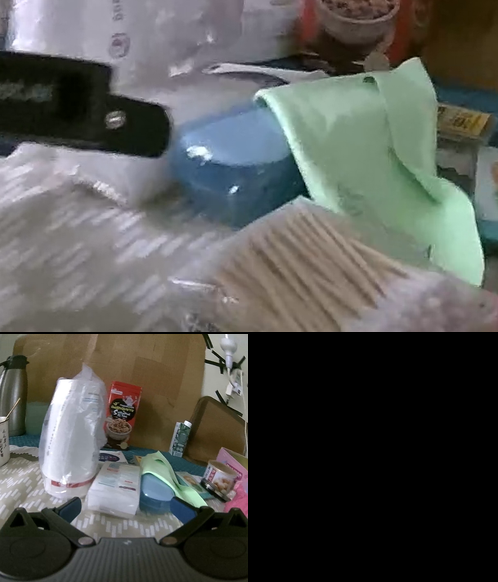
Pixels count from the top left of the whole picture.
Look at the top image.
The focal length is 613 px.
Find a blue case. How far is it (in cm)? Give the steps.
Position in the image: (228, 167)
Edge pixels: (181, 188), (287, 144)
Size in pixels = √((287 - 181)² + (188 - 144)²) = 115 px
Actual size ≈ 4.6 cm
Depth = focal length × actual size / size in pixels = 613 × 4.6 / 115 = 24.5 cm
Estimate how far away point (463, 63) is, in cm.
53.2
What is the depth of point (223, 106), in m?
0.27
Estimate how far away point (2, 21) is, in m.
0.41
